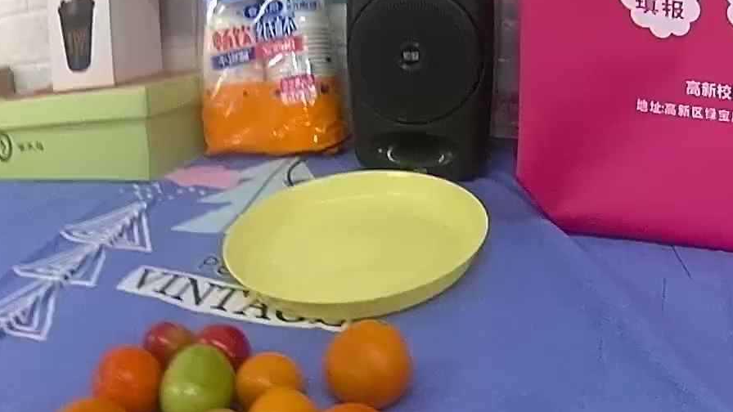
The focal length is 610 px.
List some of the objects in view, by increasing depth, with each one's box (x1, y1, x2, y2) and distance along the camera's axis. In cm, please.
- orange fruit: [235, 352, 304, 412]; 28.3 cm
- orange fruit: [323, 320, 412, 409]; 28.6 cm
- yellow plate: [223, 171, 488, 320]; 43.5 cm

